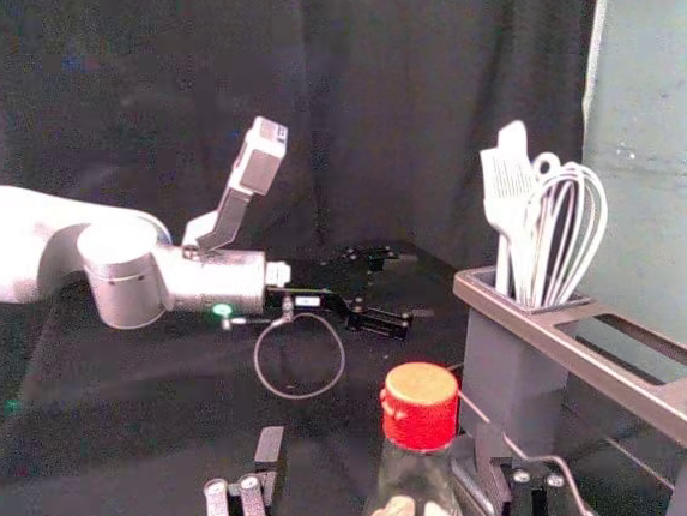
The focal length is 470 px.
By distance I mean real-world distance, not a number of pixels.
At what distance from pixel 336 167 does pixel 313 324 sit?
361 millimetres

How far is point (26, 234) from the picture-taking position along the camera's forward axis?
377 millimetres

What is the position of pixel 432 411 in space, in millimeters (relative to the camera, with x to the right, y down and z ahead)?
(33, 57, 174)

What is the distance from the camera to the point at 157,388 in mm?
462

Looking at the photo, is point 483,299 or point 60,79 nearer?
point 483,299

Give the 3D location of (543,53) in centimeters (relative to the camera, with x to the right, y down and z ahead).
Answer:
(34.6, -35.3, 81.2)

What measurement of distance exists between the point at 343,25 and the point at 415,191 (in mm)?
315

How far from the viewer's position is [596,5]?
78.9cm

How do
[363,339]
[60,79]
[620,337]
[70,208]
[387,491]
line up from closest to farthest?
[387,491], [70,208], [363,339], [60,79], [620,337]

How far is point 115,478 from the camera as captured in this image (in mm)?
356

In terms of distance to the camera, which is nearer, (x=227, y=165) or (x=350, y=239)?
(x=227, y=165)

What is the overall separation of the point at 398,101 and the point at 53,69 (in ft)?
1.758

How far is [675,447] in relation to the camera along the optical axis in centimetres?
38.9

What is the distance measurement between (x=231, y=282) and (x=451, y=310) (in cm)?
34.9

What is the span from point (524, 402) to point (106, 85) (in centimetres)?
71.7

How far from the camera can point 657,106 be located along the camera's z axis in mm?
735

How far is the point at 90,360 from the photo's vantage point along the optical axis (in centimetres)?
50.9

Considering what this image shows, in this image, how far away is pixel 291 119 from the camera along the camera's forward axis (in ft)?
2.601

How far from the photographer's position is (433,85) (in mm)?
828

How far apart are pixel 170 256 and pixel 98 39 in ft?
1.566

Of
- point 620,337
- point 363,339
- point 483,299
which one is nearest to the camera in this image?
point 483,299

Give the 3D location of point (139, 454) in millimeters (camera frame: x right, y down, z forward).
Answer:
(-165, 159, 379)

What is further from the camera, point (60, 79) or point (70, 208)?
point (60, 79)
